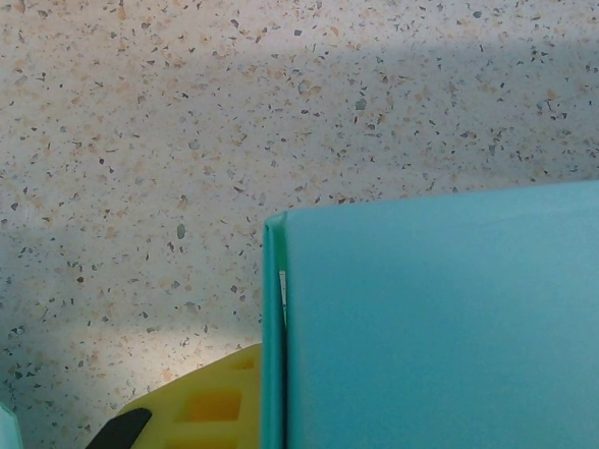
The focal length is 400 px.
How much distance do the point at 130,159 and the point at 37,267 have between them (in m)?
0.053

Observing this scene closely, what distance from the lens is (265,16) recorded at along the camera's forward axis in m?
0.159

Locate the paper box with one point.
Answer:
[442, 335]

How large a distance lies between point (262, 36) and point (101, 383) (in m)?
0.146

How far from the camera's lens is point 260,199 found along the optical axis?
0.151 m

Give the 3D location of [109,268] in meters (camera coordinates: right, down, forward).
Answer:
(-0.071, 0.016, 0.146)

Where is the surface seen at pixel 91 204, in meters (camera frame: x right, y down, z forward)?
(-0.079, -0.008, 0.148)

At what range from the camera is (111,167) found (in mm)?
150

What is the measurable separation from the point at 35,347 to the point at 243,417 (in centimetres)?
12.1

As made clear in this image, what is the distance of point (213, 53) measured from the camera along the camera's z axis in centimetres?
15.6

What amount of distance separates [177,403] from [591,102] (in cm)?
18.6

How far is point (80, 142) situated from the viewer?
0.493 feet

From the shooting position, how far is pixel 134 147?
0.151 metres

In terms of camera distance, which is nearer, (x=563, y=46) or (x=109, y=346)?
(x=109, y=346)

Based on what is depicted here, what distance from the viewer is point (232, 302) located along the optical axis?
0.146 m

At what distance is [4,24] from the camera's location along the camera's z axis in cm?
15.4
